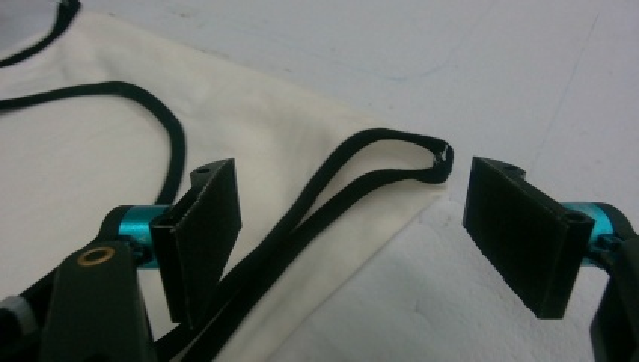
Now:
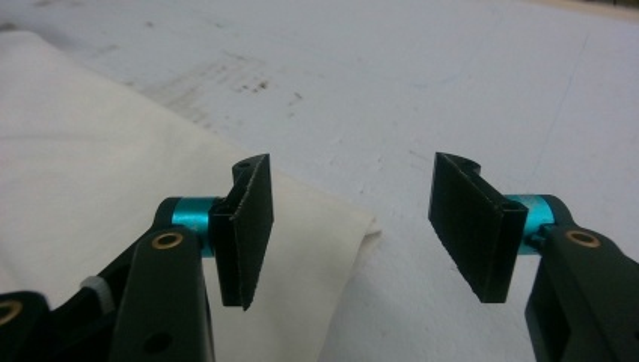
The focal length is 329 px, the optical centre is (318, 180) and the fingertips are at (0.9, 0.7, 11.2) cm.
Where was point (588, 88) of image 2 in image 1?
[595, 78]
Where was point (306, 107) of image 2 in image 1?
[267, 105]
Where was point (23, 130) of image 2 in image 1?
out of view
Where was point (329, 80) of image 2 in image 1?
[296, 73]
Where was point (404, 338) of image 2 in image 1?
out of view
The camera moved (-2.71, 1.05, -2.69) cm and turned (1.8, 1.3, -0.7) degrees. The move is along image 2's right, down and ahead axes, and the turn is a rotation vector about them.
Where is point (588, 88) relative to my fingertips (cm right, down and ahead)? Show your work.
In image 1: (595, 78)
Lens distortion: small
With the camera's turn undone = (595, 78) rotated by (-1.8, -1.3, 0.7) degrees = (581, 94)
Parallax in x = 581 − 588 = -7 px, too small to triangulate
Estimated depth ≈ 23.0 cm
Right of the camera ≈ 19.1 cm
Down from the camera ≈ -6.5 cm
Offset = (right, down, depth) − fingertips = (19.1, -6.5, 23.0) − (0.9, 0.7, 11.2) = (18.2, -7.2, 11.8) cm
Between the fingers? no
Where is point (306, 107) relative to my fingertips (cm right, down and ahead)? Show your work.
In image 1: (267, 105)
Lens distortion: small
With the camera's turn undone = (267, 105) rotated by (-1.8, -1.3, 0.7) degrees = (261, 115)
Parallax in x = 261 − 306 = -45 px
Pixels from centre = 261 − 318 = -57 px
Depth = (focal length × move right − pixels from centre × move ahead) / parallax = (329 × (-2.71) − (-57) × (-2.69)) / (-45) = (-891.59 − 153.33) / (-45) = -1044.92 / (-45) = 23.2 cm
Right of the camera = (x − centre x) × depth / focal length = (306 − 318) × 23.2 / 329 = -0.8 cm
Down from the camera = (y − centre y) × depth / focal length = (107 − 180) × 23.2 / 329 = -5.1 cm
Offset = (right, down, depth) − fingertips = (-0.8, -5.1, 23.2) − (0.9, 0.7, 11.2) = (-1.7, -5.8, 12.0) cm
Between the fingers? no
